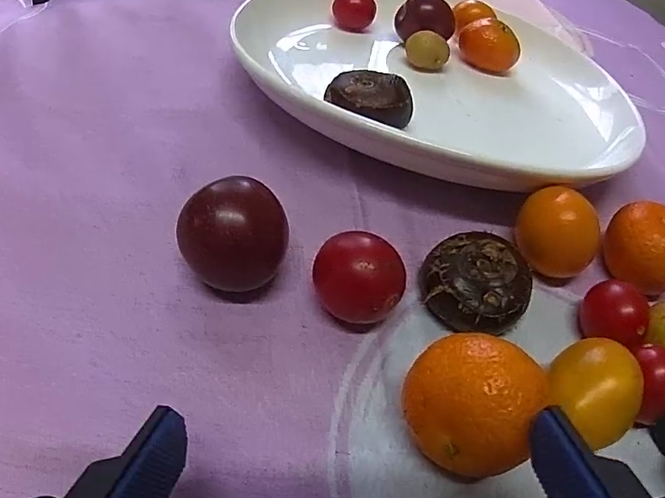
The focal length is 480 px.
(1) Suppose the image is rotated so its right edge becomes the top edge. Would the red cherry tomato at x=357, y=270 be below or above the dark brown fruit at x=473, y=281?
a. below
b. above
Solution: a.
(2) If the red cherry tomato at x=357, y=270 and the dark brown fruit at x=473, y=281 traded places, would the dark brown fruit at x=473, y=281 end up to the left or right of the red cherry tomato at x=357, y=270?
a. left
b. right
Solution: a.
